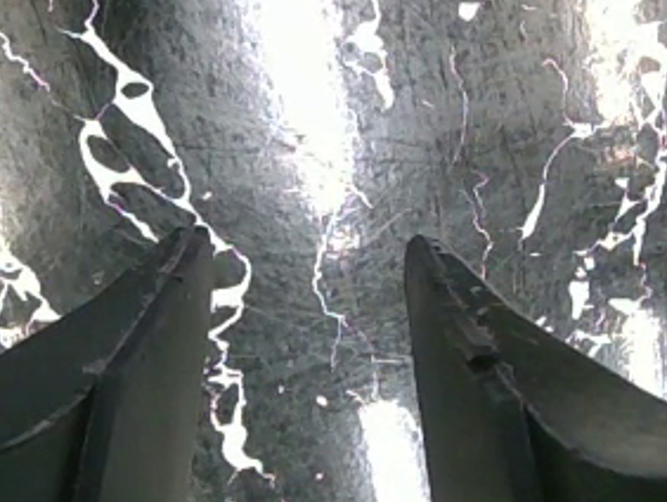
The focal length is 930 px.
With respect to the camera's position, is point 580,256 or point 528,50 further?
point 580,256

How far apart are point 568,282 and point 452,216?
0.172 ft

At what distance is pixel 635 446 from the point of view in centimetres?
7.1

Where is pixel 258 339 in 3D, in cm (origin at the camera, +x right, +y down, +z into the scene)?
(-2.3, 2.7, 29.1)

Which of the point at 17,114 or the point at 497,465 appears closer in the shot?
the point at 497,465

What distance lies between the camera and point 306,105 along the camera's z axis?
0.261m

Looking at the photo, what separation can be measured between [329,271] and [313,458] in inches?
2.74

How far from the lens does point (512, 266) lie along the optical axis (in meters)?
0.305

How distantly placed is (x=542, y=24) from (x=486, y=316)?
184mm

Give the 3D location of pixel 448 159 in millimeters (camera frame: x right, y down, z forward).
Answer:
(35, -28, 281)

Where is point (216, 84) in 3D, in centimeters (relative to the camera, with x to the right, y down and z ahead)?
(-3.2, -4.6, 25.1)

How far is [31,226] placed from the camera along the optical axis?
10.03 inches

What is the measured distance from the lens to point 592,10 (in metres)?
0.272

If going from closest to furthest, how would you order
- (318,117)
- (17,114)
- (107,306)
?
(107,306)
(17,114)
(318,117)

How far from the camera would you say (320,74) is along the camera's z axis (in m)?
0.258

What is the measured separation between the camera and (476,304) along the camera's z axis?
0.112 metres

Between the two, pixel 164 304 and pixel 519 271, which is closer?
pixel 164 304

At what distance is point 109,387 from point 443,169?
0.680 feet

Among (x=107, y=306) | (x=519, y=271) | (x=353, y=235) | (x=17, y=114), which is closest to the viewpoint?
(x=107, y=306)

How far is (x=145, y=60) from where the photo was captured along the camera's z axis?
0.797ft

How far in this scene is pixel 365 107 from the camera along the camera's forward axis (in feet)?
0.873

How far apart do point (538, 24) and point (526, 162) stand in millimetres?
44
